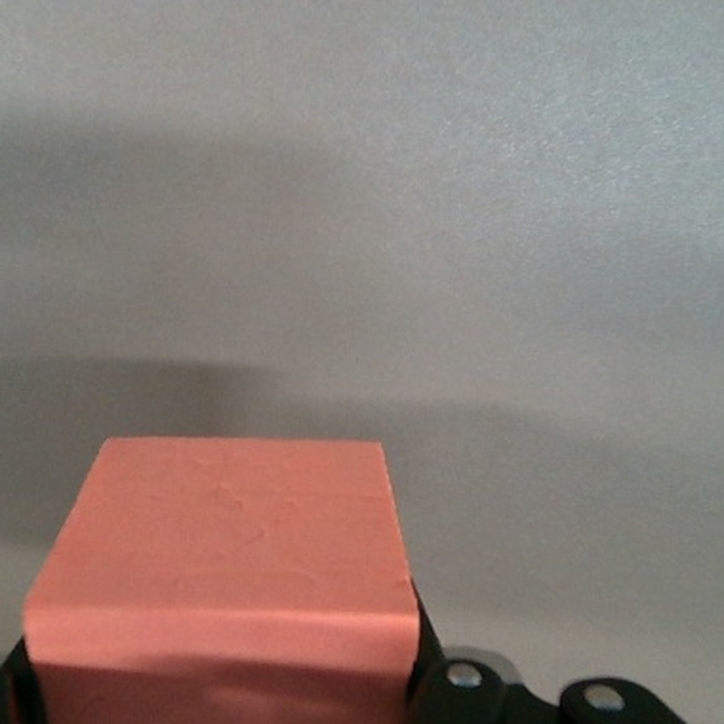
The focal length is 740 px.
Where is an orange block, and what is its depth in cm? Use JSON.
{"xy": [220, 612], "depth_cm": 11.3}
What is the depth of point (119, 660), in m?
0.116
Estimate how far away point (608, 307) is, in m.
0.229
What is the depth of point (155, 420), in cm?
24.5
